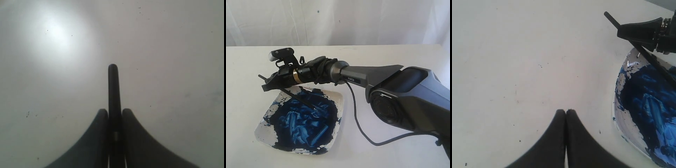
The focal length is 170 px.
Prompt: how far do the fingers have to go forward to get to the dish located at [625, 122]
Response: About 4.7 inches

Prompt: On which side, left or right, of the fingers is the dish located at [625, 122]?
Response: Right

